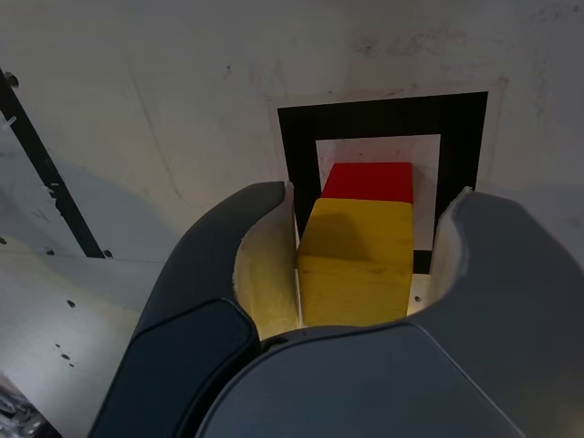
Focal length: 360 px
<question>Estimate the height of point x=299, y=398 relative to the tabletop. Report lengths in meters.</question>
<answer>0.147</answer>
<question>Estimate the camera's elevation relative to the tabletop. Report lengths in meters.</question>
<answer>0.176</answer>
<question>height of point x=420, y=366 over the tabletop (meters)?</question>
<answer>0.138</answer>
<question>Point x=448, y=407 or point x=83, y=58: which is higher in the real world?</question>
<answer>point x=448, y=407</answer>
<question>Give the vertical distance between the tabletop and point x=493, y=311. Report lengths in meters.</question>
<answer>0.125</answer>
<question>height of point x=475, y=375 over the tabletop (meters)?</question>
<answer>0.138</answer>
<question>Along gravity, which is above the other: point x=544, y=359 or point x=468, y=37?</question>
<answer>point x=544, y=359</answer>
